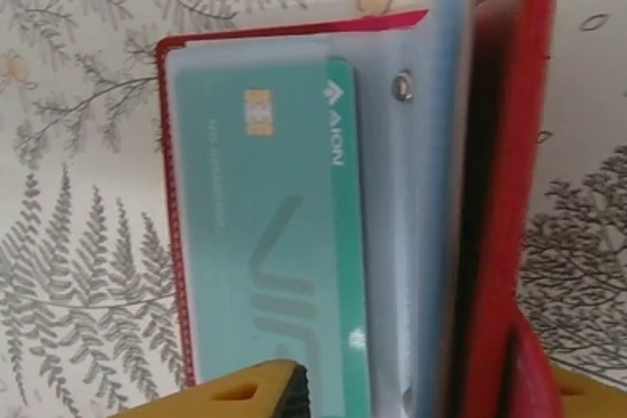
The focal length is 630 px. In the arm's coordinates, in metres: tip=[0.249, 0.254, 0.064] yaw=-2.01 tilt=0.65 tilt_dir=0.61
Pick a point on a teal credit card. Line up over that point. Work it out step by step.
Teal credit card: pixel (265, 131)
Spot straight below the gripper: (523, 291)
Error right in the image ≈ -0.059 m
Error up in the image ≈ 0.033 m
Image right, in the arm's axes = (cos(yaw), sin(yaw)) = (cos(-2.01), sin(-2.01)) = (-0.425, -0.905)
Image up, in the arm's axes = (-sin(yaw), cos(yaw)) = (0.905, -0.425)
Move = error right × image right + error up × image up = -0.059 × (-0.425, -0.905) + 0.033 × (0.905, -0.425) = (0.055, 0.039) m
Target = tip + move = (0.249, 0.254) + (0.055, 0.039) = (0.304, 0.293) m
Distance to move = √(0.055² + 0.039²) = 0.067 m
Already lined up (within 0.02 m)? 0.067 ≥ 0.02, so no
